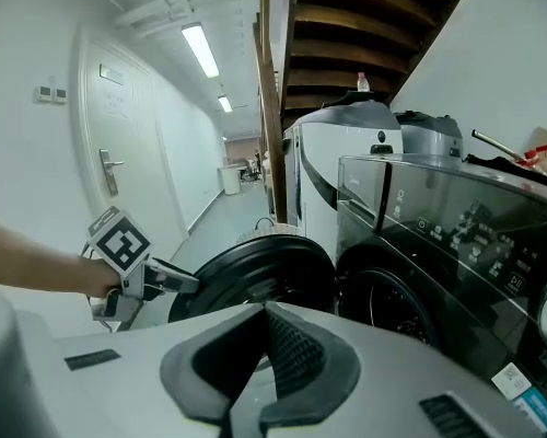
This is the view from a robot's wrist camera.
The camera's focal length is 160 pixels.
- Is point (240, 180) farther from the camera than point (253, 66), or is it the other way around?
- Point (240, 180).
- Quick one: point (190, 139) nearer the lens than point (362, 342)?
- No.
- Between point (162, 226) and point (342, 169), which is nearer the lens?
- Point (342, 169).
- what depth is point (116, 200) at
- Roughly 0.93 m.
